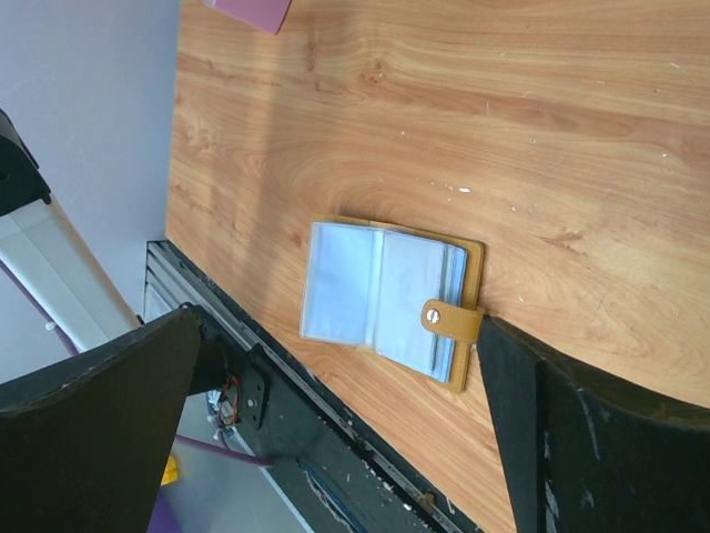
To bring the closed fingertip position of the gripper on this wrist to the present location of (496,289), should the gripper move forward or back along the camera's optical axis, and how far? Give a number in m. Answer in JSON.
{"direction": "forward", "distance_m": 0.149}

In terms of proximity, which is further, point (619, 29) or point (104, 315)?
point (104, 315)

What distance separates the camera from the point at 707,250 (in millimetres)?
213

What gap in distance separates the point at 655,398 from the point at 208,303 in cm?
60.1

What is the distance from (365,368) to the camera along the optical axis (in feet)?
1.310

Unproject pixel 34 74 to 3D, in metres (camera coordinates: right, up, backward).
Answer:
(-0.413, 0.247, -0.606)

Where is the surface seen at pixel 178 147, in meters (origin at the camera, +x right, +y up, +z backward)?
(-0.251, 0.169, -0.671)

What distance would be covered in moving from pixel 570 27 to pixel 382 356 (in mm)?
257

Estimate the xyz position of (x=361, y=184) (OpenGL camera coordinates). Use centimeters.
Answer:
(0.5, 6.6, -38.6)

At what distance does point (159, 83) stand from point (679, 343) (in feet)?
2.350

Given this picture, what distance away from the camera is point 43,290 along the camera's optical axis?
0.383 meters

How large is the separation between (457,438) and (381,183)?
19.4 cm

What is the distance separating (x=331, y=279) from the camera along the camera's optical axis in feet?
1.237

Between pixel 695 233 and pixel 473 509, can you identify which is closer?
pixel 695 233

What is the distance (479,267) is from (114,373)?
0.243 metres

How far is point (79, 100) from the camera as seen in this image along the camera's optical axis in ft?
2.118

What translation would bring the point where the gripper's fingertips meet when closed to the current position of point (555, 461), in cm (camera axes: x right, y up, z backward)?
(4.5, -2.0, 5.8)

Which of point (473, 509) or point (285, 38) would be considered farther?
point (285, 38)

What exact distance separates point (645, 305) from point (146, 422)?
23.0 centimetres

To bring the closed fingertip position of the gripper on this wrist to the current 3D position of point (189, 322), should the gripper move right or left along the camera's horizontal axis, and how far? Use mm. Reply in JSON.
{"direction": "left", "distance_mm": 43}

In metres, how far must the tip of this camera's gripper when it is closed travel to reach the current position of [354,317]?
0.228

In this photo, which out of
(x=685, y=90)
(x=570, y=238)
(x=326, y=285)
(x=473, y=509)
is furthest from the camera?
(x=326, y=285)

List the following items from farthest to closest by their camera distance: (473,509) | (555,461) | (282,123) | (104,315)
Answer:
(282,123)
(104,315)
(473,509)
(555,461)

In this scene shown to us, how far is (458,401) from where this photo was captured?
0.328 m

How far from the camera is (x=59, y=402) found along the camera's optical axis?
0.081m

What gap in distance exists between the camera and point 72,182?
682mm

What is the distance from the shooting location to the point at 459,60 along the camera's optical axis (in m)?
0.305
